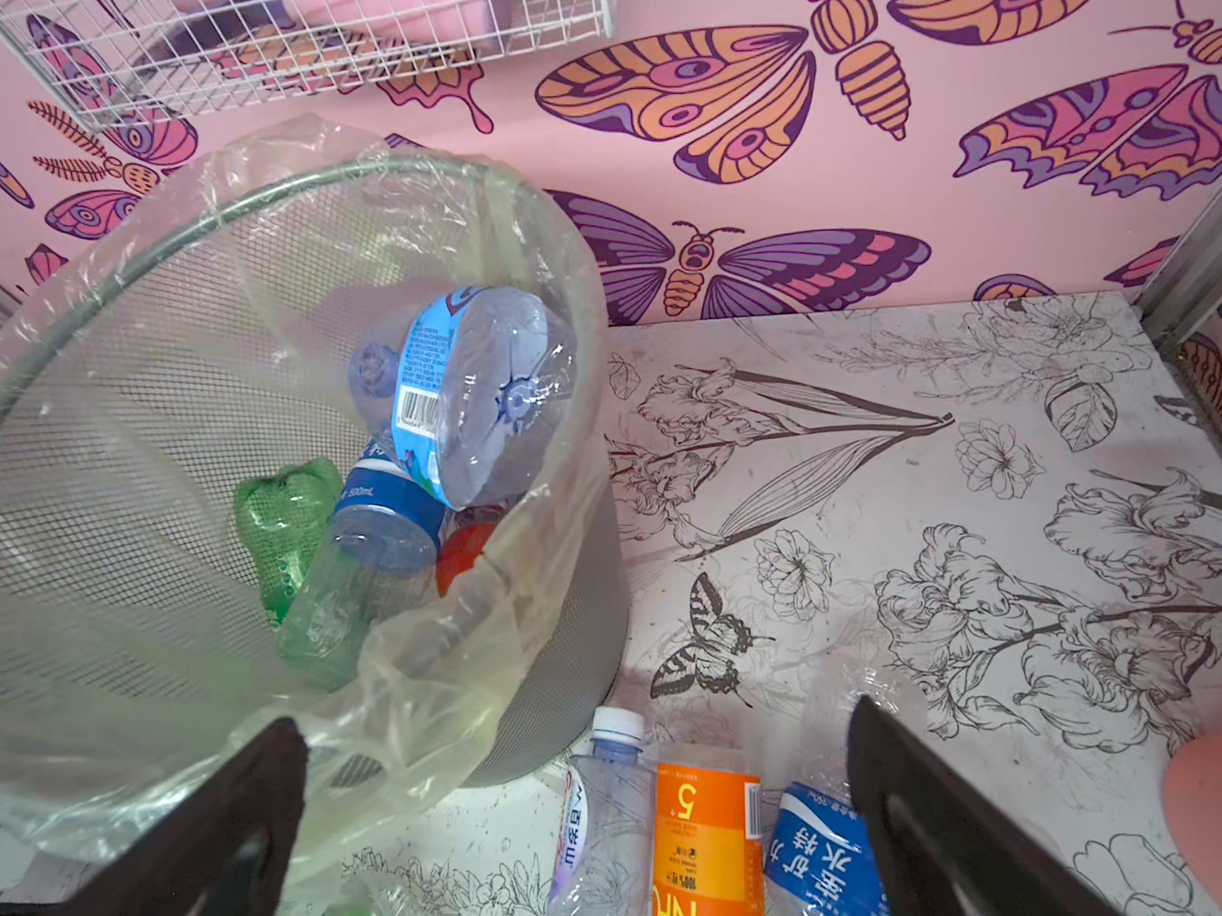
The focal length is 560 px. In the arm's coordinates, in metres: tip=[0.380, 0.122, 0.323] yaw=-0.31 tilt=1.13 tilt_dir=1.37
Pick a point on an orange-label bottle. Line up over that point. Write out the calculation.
Orange-label bottle: pixel (708, 890)
Going straight down, the gripper lands at: (685, 844)
Offset right in the picture ≈ 0.010 m
Offset up in the picture ≈ -0.018 m
Picture right, in the arm's axes = (cos(yaw), sin(yaw)) = (cos(-0.31), sin(-0.31)) = (0.952, -0.305)
Picture up, in the arm's axes = (-sin(yaw), cos(yaw)) = (0.305, 0.952)
Move = offset right · picture right + offset up · picture up = 0.010 · (0.952, -0.305) + (-0.018) · (0.305, 0.952) = (0.004, -0.020) m
Goal = tip + move = (0.380, 0.122) + (0.004, -0.020) = (0.384, 0.102) m
Distance to move = √(0.004² + (-0.020)²) = 0.02040 m
Already lined up (within 0.02 m)? 0.02040 ≥ 0.02, so no
